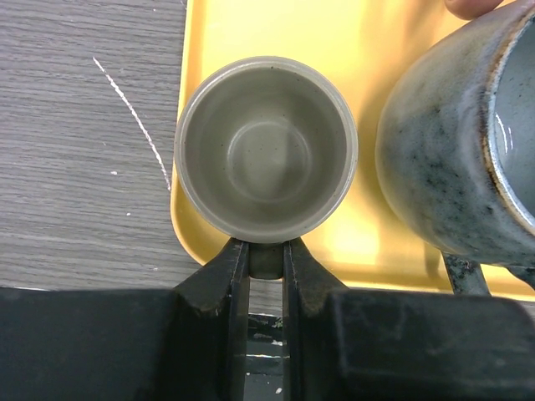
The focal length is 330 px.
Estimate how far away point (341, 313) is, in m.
0.04
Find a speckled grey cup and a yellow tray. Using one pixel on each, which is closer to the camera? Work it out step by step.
Speckled grey cup: at (266, 137), depth ≈ 13.8 cm
Yellow tray: at (361, 43), depth ≈ 16.9 cm
Compare the depths: 13.8 < 16.9
Answer: speckled grey cup
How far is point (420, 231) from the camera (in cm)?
13.2
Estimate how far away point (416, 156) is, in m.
0.11
